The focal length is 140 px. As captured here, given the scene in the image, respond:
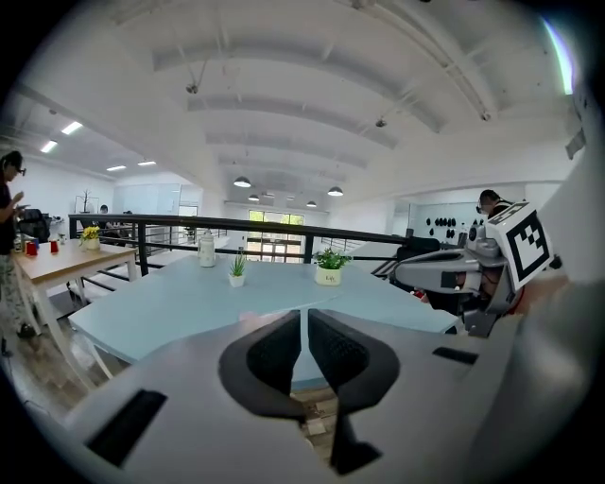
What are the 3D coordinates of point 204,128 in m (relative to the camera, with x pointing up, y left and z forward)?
(3.222, 2.778, 2.899)

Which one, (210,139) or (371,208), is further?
(371,208)

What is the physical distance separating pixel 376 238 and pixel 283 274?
94.2cm

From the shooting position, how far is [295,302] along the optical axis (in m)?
0.46

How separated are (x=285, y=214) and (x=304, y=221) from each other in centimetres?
103.7

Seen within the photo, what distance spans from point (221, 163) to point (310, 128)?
11.705 ft

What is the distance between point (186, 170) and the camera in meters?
3.08

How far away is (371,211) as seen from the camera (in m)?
4.79

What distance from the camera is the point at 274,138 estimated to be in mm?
3689

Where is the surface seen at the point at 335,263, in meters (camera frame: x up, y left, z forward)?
(-0.095, -0.142, 0.629)

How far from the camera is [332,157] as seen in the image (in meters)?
4.45

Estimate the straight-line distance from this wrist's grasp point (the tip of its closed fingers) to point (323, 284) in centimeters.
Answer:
54.5

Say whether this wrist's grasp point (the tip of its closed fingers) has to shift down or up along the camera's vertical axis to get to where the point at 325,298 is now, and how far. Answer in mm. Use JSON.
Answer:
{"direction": "down", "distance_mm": 155}

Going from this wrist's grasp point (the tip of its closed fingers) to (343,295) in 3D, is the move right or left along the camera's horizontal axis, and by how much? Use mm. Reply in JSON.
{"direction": "right", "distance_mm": 152}

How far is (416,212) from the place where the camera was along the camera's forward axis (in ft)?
14.75

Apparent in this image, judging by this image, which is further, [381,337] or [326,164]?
[326,164]

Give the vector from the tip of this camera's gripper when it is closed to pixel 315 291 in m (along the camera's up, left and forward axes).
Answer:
(-0.145, -0.039, 0.445)

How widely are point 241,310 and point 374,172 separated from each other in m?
5.47

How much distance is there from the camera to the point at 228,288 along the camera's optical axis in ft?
1.58

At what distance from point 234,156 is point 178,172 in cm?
216.4

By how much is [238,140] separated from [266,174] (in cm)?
196.8

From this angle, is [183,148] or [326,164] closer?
[183,148]

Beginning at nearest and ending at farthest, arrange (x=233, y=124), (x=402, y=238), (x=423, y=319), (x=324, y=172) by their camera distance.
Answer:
(x=423, y=319), (x=402, y=238), (x=233, y=124), (x=324, y=172)

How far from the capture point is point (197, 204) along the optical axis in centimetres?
437.7

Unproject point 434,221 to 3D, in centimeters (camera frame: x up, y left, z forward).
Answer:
(70.9, -448.9, 387.4)

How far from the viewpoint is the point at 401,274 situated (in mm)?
161

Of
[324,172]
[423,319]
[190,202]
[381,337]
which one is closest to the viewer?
[381,337]
